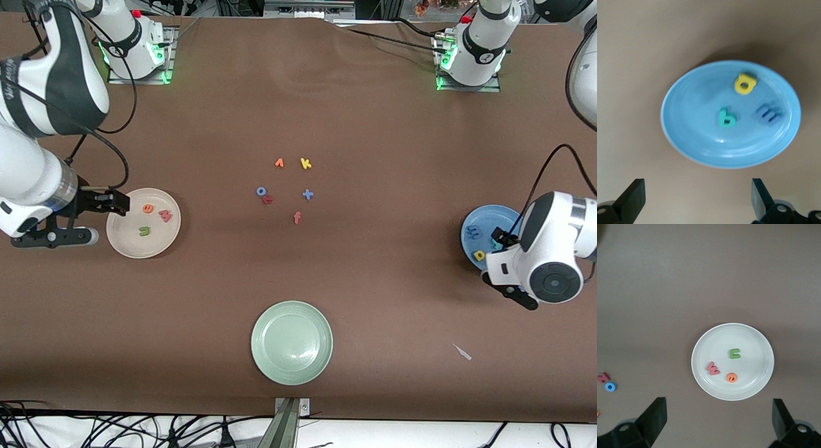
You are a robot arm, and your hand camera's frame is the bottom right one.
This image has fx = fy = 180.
[INFO] L/R of the beige plate at (757, 345) w.r.t. gripper: Right
[INFO] the beige plate at (757, 345) approach depth from the gripper tips: 27.6 cm
